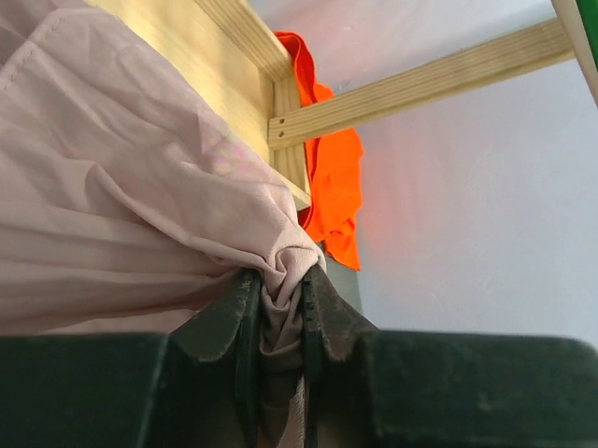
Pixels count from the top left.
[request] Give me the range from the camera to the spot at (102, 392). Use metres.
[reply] roughly 0.035 metres
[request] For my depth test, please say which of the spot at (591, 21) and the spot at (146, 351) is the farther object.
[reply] the spot at (591, 21)
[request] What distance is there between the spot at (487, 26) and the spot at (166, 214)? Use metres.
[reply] roughly 0.714 metres
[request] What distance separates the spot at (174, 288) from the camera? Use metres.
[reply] roughly 0.155 metres
